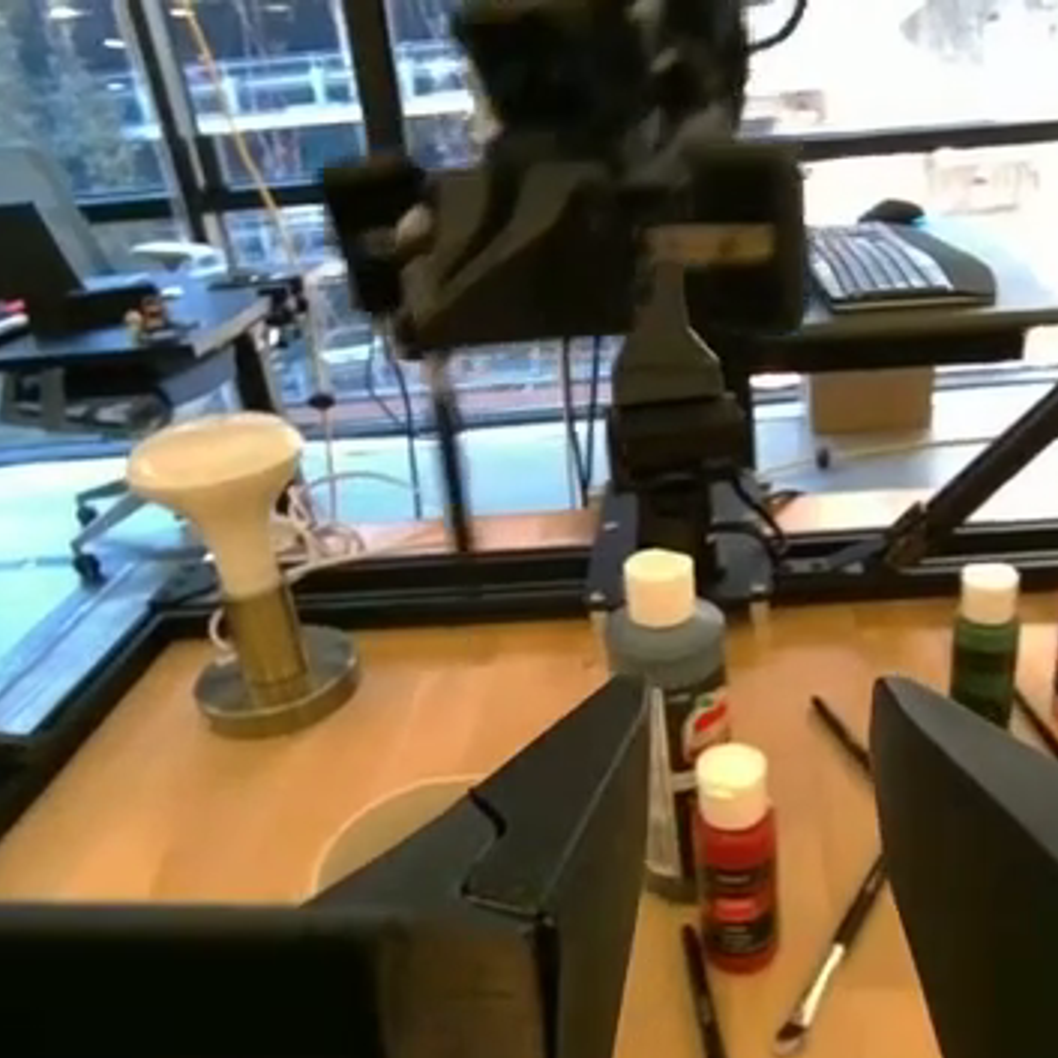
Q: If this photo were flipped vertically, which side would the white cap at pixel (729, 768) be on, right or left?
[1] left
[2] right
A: [2]
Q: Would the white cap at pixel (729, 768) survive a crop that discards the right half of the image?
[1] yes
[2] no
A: [2]
